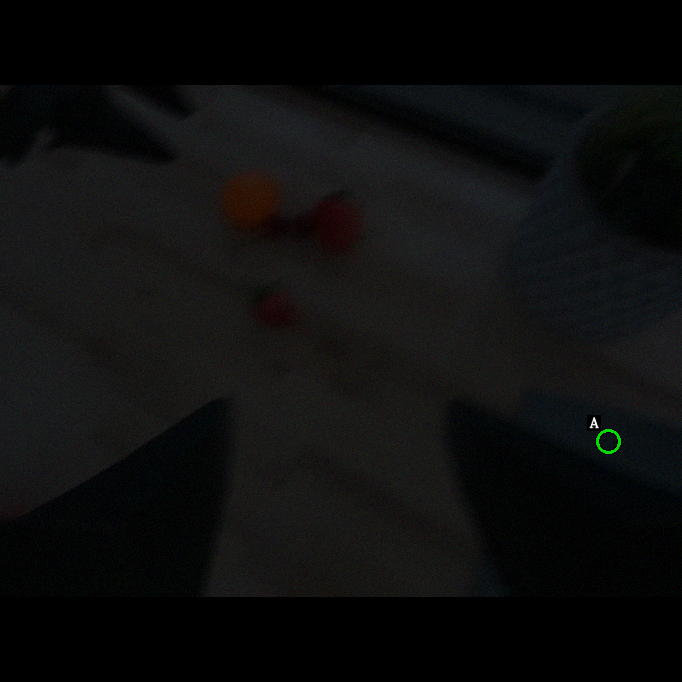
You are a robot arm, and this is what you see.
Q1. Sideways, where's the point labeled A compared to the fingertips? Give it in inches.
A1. right 8.0

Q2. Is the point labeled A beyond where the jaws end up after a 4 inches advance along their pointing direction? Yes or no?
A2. yes

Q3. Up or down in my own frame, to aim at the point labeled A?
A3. down

